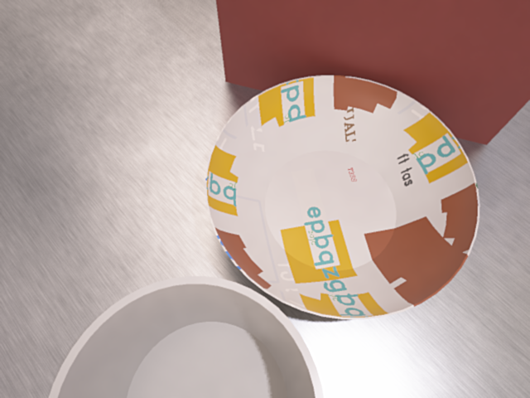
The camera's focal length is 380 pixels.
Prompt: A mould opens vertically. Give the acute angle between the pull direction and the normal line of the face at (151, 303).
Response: about 88 deg

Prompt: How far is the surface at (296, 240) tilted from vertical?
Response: about 90 deg

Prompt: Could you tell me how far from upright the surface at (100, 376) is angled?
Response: about 6 deg

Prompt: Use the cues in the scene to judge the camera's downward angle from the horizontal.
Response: about 64 deg

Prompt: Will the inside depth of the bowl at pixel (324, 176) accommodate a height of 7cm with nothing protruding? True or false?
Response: false

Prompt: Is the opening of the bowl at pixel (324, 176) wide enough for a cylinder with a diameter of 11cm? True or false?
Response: true

